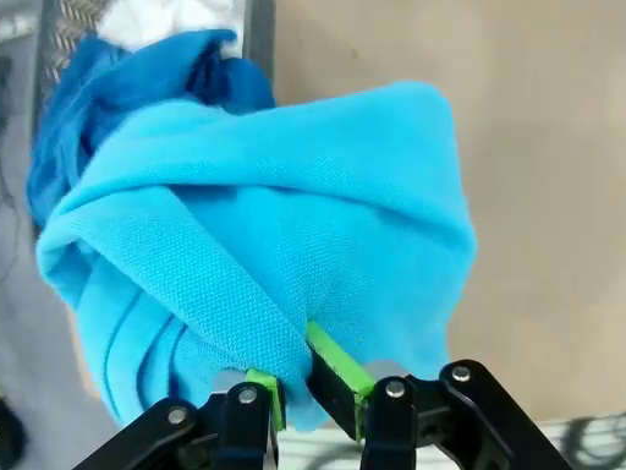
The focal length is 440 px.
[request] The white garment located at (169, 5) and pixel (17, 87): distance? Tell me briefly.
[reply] Looks like 1.522 m.
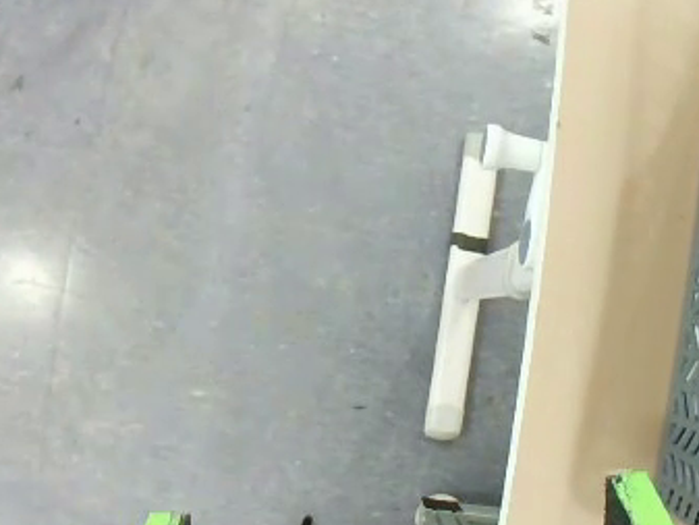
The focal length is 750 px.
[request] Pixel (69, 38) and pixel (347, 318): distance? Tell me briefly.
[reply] Looks like 0.721 m.
